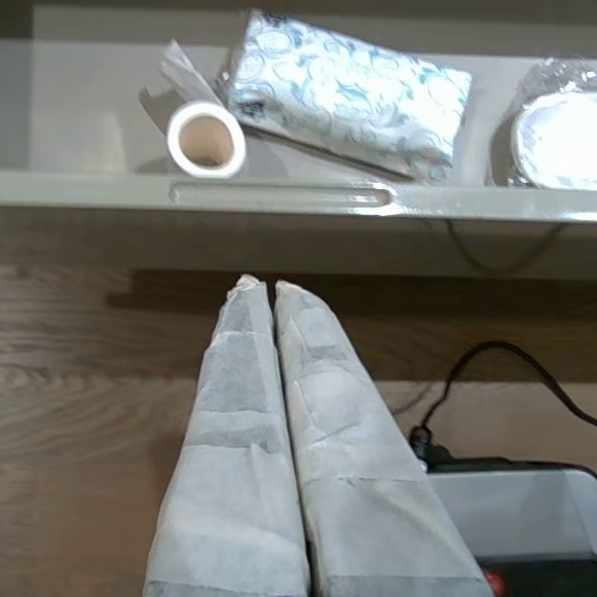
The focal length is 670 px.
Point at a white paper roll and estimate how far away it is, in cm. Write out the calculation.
Pixel: (207, 141)
Edges: (166, 139), (245, 139)
Size in the image = 245 - 166 = 79 px
Actual size: about 5.7 cm
Distance from the camera = focal length * actual size / size in the image = 670 * 5.7 / 79 = 48.3 cm
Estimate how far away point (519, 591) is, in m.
0.725
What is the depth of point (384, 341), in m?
0.981
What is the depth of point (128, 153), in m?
0.578
